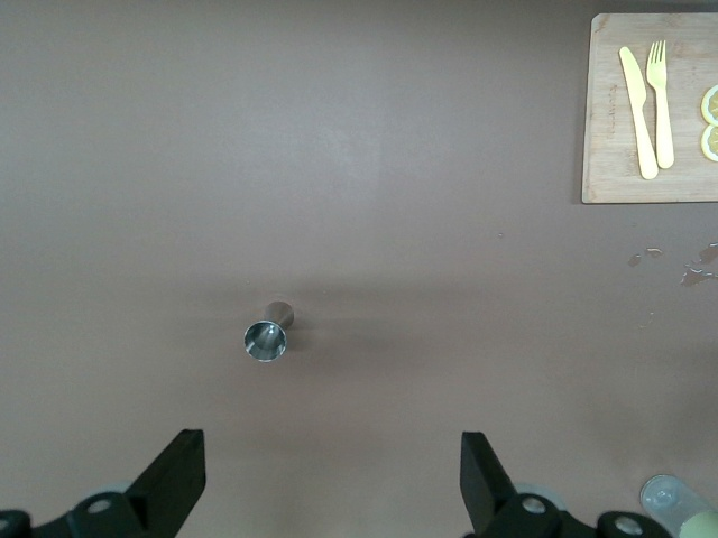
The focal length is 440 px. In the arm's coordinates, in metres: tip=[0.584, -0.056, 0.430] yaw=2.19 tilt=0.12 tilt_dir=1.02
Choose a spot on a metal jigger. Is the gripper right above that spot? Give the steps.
Metal jigger: at (267, 333)
Going straight down, the gripper lands at: (340, 257)
Offset right in the picture ≈ -0.087 m
Offset up in the picture ≈ -0.076 m
Picture right, in the arm's axes = (cos(yaw), sin(yaw)) = (cos(2.19), sin(2.19)) = (-0.580, 0.814)
Picture up, in the arm's axes = (-sin(yaw), cos(yaw)) = (-0.814, -0.580)
Move = offset right · picture right + offset up · picture up = -0.087 · (-0.580, 0.814) + (-0.076) · (-0.814, -0.580) = (0.112, -0.027) m
Target = tip + move = (0.584, -0.056) + (0.112, -0.027) = (0.696, -0.083) m
Distance to move = √(0.112² + (-0.027)²) = 0.115 m
Lined up (within 0.02 m)? 0.115 ≥ 0.02, so no
